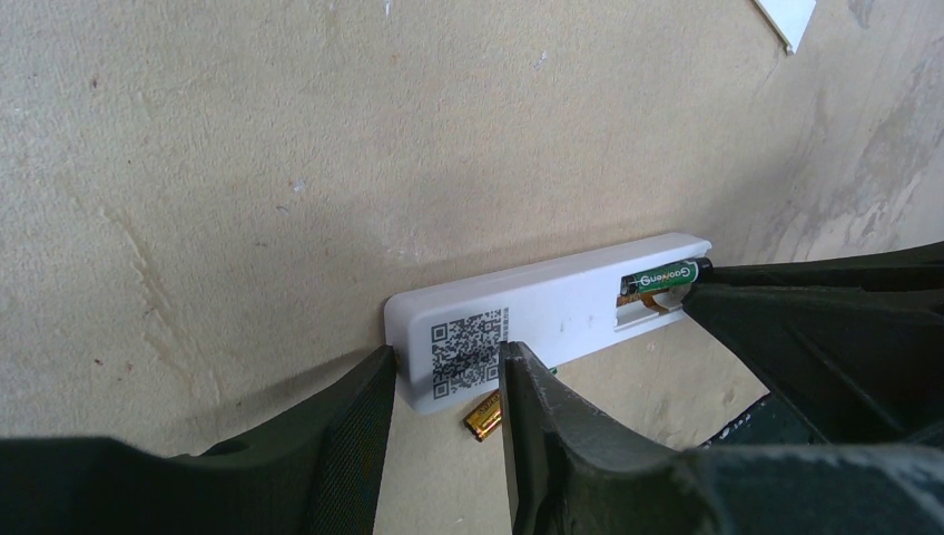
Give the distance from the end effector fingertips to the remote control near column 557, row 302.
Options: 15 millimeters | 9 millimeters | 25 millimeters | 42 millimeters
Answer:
42 millimeters
